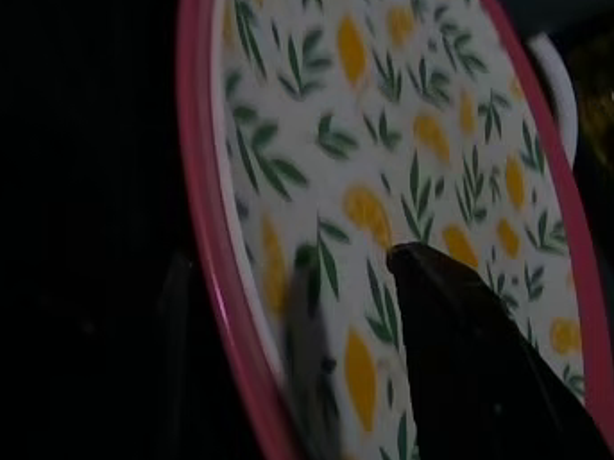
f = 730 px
Input: The spot at pixel (274, 149): how much farther than the spot at pixel (172, 299)? Tell me briefly.
Output: It's 6.8 cm deeper.
